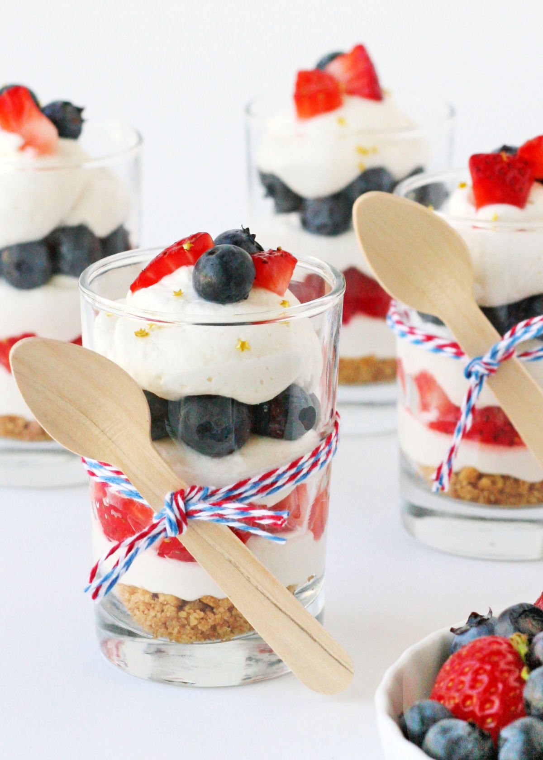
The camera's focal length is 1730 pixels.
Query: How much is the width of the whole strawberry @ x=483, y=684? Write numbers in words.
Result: two centimetres
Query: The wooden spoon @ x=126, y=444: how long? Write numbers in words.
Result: ten centimetres
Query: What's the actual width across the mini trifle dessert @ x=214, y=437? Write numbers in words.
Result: five centimetres
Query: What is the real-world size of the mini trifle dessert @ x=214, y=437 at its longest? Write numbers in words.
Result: ten centimetres
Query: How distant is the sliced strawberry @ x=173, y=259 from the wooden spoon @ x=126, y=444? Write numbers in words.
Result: four centimetres
